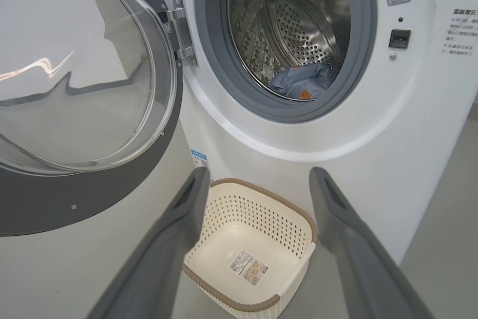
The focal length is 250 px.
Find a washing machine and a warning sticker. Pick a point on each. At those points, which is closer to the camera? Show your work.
Washing machine: at (129, 66), depth ≈ 43.9 cm
Warning sticker: at (250, 269), depth ≈ 52.8 cm
Comparison: 43.9 < 52.8
Closer to the camera: washing machine
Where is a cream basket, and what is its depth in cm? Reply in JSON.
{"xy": [257, 225], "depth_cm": 59.9}
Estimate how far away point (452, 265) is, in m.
0.48
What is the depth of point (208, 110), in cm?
56.6
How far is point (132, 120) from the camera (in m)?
0.46
